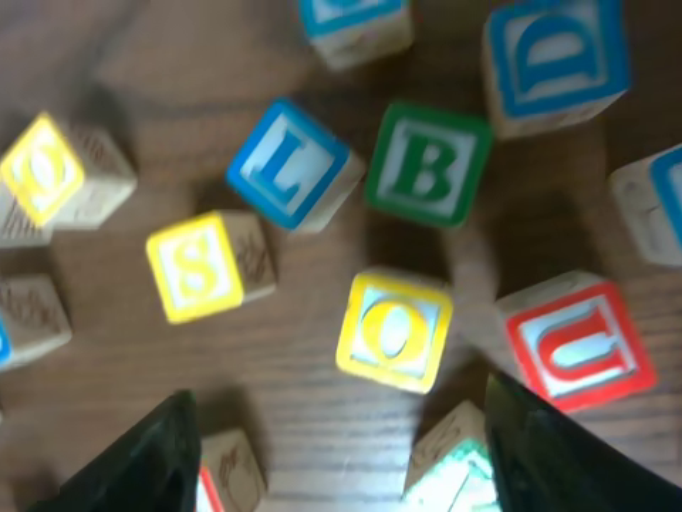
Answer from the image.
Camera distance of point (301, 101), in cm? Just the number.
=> 16.9
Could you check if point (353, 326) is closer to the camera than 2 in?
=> Nope
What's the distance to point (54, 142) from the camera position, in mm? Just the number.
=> 160
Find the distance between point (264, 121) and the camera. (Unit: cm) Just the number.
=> 14.1
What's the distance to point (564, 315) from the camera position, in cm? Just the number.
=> 12.5
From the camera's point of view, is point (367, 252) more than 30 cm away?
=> Nope
